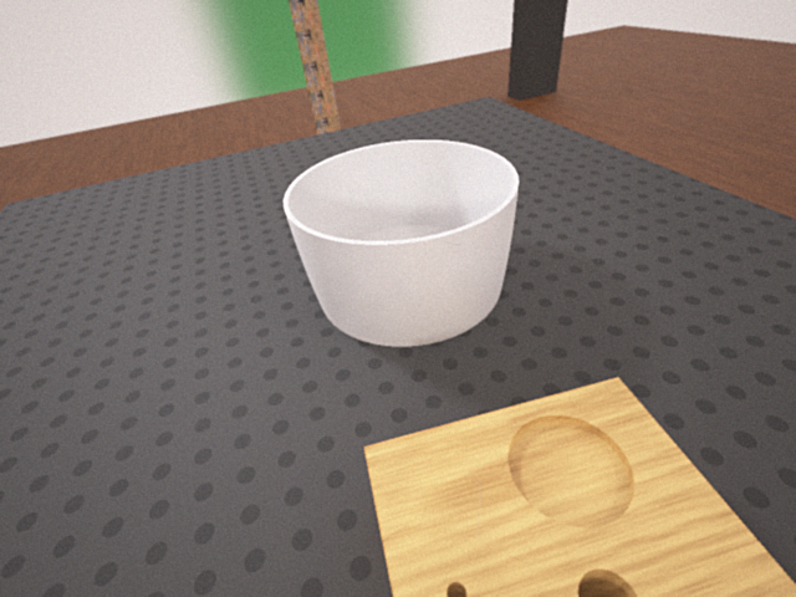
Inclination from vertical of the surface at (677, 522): 90 degrees
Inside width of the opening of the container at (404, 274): 0.122 m
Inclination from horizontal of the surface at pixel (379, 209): 85 degrees
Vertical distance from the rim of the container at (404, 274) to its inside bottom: 0.060 m
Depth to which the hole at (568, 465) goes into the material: 0.004 m
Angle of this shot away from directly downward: 51 degrees
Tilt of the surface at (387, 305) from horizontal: 86 degrees
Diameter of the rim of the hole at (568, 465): 0.036 m
